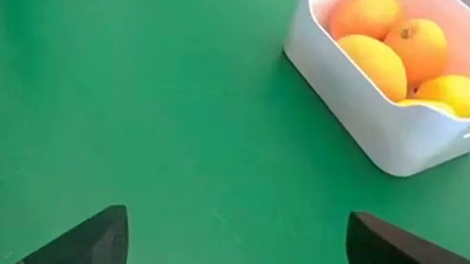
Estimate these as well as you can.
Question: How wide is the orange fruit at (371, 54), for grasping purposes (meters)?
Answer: approximately 0.031 meters

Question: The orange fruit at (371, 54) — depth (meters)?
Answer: approximately 0.360 meters

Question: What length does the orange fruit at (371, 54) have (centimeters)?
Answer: approximately 6.5 centimeters

